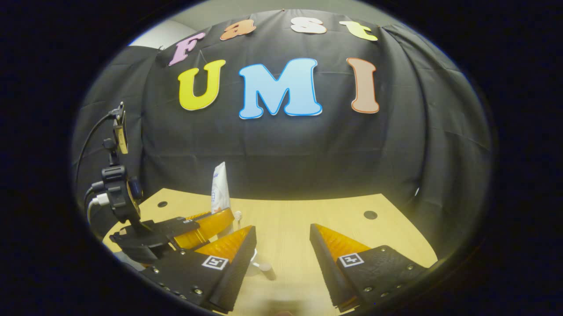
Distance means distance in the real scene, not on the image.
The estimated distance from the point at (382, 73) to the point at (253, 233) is 84.1 centimetres.
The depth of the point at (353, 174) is 59.1 centimetres.
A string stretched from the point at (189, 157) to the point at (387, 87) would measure 112.5 centimetres.
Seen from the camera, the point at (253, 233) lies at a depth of 13.0 centimetres.
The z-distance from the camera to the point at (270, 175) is 63.7 centimetres.
